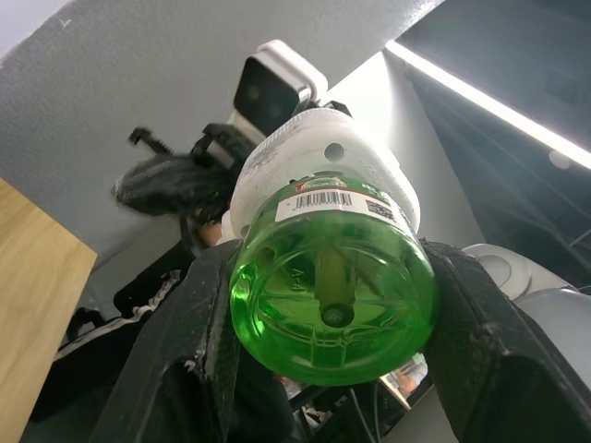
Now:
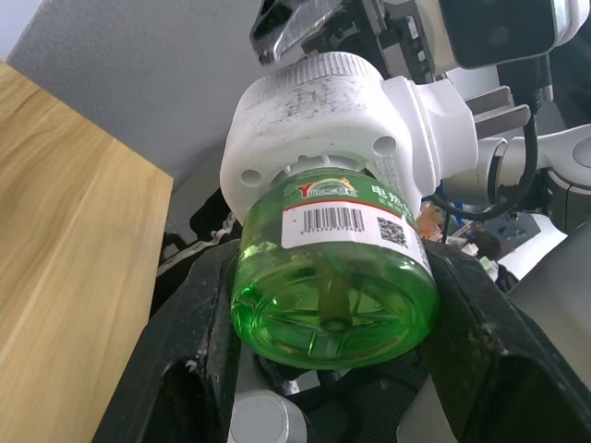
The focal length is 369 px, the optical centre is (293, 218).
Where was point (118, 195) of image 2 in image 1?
[27, 268]
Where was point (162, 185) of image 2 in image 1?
[83, 261]
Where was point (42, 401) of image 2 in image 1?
out of view
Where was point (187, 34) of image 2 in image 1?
[137, 117]
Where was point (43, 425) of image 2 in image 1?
out of view
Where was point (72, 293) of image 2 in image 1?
out of view
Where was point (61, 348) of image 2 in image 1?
out of view
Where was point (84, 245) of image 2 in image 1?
out of view
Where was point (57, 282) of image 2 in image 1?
out of view
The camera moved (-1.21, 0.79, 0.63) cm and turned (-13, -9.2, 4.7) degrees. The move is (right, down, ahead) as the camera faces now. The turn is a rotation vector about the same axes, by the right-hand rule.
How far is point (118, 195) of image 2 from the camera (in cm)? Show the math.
In image 1: (27, 268)
Lens distortion: small
Without the rotation = (27, 268) rotated by (13, 9.2, -4.7) degrees = (112, 200)
Parallax in x = 112 - 118 = -6 px, too small to triangulate
Estimated depth: about 45.1 cm
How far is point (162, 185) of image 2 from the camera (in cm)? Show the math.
In image 1: (83, 261)
Lens distortion: small
Without the rotation = (83, 261) rotated by (13, 9.2, -4.7) degrees = (157, 190)
Parallax in x = 157 - 162 = -5 px, too small to triangulate
Estimated depth: about 54.0 cm
